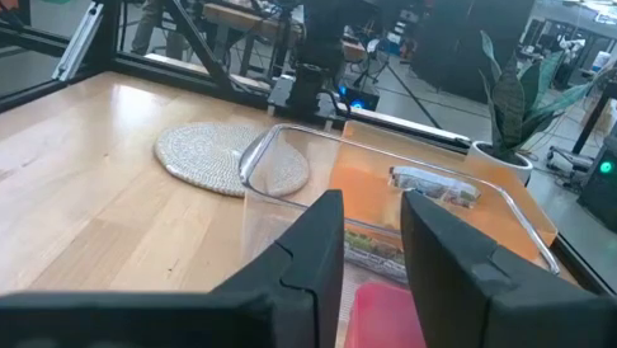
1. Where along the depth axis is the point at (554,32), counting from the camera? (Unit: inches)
Somewhere near 166.5 in.
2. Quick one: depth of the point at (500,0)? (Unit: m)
That's 4.377 m.
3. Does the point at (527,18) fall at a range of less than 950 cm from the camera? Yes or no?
yes
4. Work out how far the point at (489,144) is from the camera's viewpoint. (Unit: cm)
Approximately 62.7 cm.
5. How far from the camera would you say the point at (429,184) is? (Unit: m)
Approximately 0.409 m.
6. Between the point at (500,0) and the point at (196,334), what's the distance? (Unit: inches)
~206.8 in
